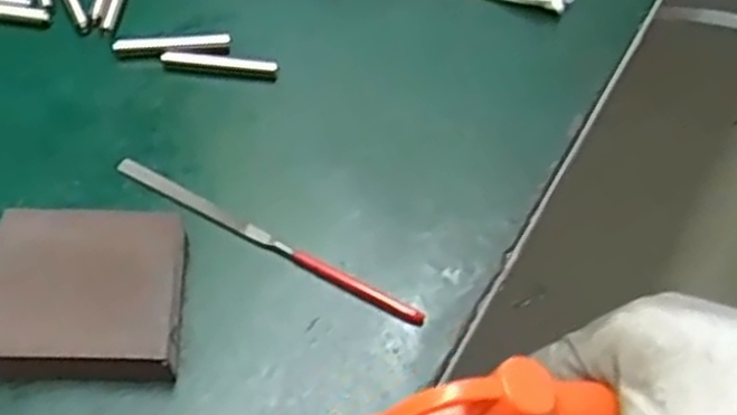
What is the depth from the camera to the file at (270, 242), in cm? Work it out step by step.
Edges: (119, 162), (424, 324)
True size parallel to the image plane ≈ 15.6 cm
Size in the image = √((424 - 119)² + (324 - 162)²) = 345 px
Focal length ≈ 860 px
Depth = focal length × true size / size in the image = 860 × 15.6 / 345 = 38.9 cm
